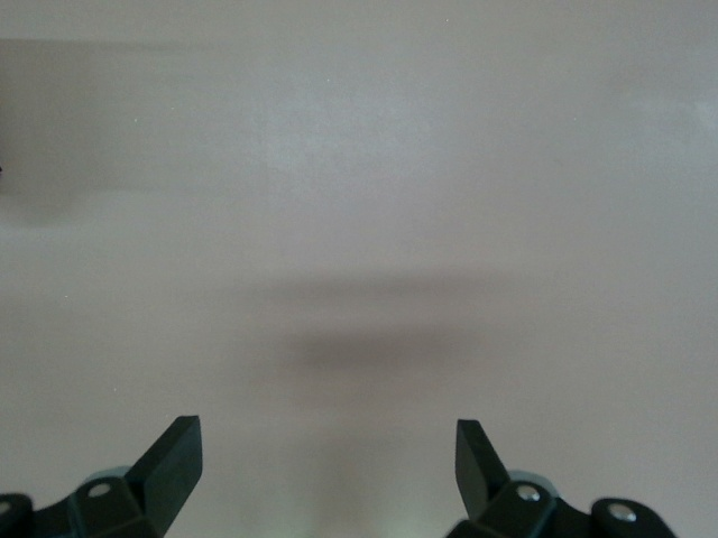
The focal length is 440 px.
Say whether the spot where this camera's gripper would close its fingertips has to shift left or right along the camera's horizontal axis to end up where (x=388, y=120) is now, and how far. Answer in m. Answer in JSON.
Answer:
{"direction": "right", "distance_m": 0.045}

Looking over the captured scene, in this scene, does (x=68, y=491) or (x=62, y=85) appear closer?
(x=62, y=85)

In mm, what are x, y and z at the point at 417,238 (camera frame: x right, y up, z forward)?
(73, 43, 570)

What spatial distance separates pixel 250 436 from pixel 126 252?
301mm

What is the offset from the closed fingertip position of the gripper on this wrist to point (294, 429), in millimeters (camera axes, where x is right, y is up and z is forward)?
(-84, -164, 443)

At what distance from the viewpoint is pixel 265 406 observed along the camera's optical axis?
60.0 cm

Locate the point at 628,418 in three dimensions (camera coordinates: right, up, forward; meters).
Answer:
(0.385, -0.214, 0.620)

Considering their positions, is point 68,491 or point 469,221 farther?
point 68,491

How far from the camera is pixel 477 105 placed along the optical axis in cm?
54.5

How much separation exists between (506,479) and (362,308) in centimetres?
47.1

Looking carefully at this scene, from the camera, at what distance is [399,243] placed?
0.570 metres

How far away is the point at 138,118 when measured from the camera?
53.5 centimetres

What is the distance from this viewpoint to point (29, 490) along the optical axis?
1.995 ft

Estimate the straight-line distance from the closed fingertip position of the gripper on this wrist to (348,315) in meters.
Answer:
0.419

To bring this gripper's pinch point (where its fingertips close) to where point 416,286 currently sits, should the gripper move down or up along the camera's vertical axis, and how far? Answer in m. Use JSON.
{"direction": "up", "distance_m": 0.039}

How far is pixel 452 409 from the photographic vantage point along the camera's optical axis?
0.610m

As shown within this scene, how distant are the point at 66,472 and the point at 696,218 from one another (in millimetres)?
935

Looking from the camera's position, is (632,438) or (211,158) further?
(632,438)

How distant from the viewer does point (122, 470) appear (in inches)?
23.87

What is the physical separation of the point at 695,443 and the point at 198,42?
2.870ft

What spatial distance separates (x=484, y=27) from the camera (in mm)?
530

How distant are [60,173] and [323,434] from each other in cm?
48.7

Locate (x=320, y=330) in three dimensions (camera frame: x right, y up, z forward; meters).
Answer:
(-0.056, -0.080, 0.585)

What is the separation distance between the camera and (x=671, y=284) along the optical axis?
1.937 feet

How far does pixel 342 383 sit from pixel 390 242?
0.673ft
